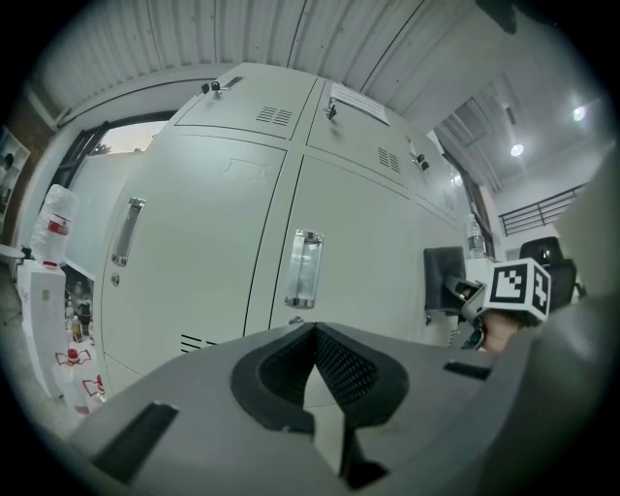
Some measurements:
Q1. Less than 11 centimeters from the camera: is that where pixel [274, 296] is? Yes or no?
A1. no

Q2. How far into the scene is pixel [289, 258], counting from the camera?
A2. 20.0 centimeters

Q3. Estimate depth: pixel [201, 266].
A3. 16.4 centimeters

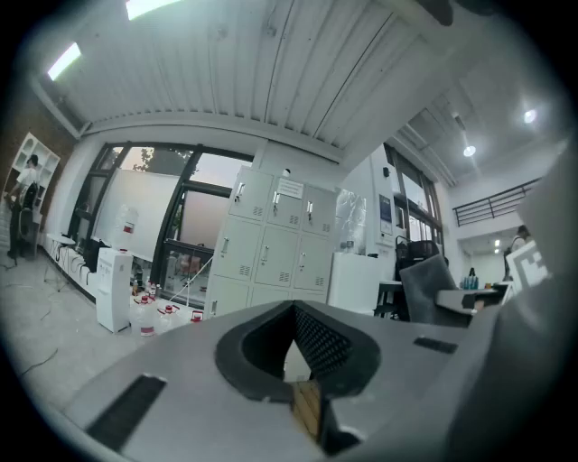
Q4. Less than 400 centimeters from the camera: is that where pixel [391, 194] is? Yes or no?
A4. yes

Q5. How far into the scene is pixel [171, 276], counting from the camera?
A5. 144.3 centimeters

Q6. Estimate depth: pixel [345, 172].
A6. 193.3 centimeters

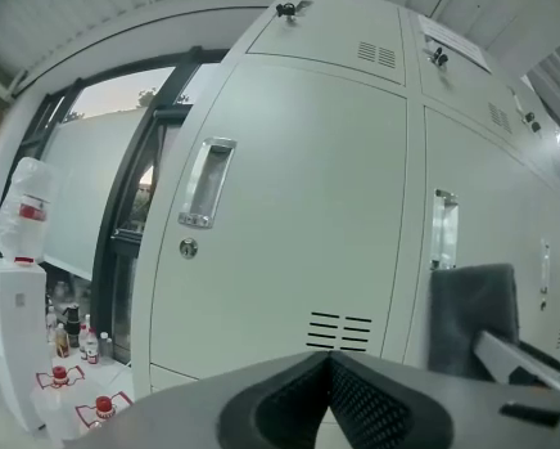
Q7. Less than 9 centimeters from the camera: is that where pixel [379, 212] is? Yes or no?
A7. no

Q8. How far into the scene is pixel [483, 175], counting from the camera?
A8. 19.8 centimeters

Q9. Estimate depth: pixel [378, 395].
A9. 4.9 centimeters

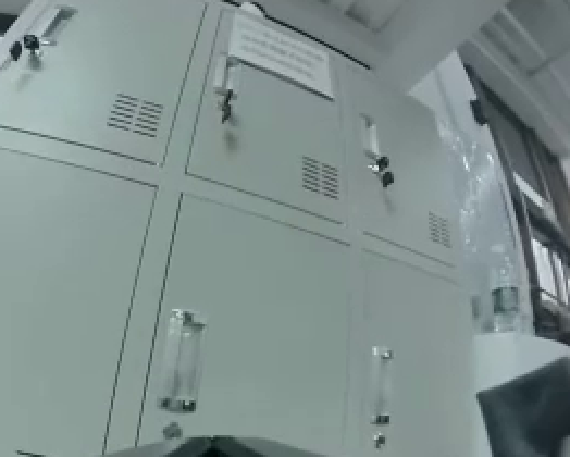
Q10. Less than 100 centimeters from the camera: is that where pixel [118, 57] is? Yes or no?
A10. yes

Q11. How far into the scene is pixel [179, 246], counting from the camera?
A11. 36.8 centimeters

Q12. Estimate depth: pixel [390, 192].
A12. 61.6 centimeters

